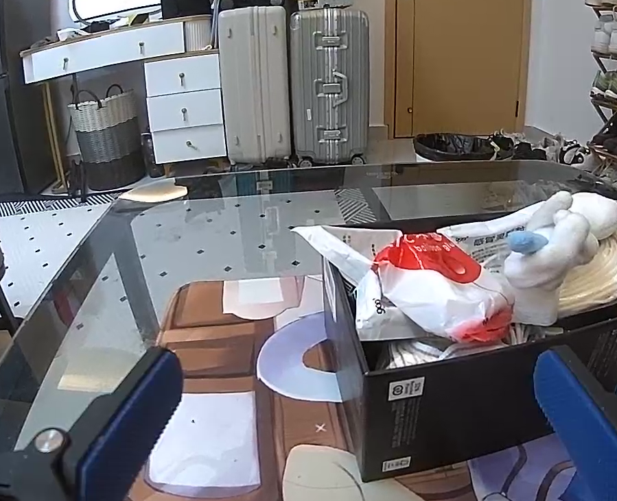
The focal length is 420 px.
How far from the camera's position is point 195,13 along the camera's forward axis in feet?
5.221

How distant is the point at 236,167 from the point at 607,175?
170.0 cm

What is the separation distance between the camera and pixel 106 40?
60.34 inches

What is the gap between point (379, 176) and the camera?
0.544m

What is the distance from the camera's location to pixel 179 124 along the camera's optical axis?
69.64 inches

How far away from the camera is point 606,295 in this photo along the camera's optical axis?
179 millimetres

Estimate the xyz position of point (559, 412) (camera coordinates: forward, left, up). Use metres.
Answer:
(0.089, -0.063, -0.044)

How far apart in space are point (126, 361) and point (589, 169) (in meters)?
2.006

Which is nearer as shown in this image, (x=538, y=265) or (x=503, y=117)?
(x=538, y=265)

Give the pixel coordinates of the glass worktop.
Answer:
(198, 265)

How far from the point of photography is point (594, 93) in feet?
4.486

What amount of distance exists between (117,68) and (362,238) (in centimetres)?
226.0

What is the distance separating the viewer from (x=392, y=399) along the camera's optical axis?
0.141m

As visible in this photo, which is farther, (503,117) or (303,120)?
(503,117)

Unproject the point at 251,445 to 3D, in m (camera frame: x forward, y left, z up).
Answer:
(0.193, 0.030, -0.096)

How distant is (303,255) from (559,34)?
2321 millimetres

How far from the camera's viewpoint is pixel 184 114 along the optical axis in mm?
1752

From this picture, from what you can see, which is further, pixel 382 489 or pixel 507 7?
pixel 507 7
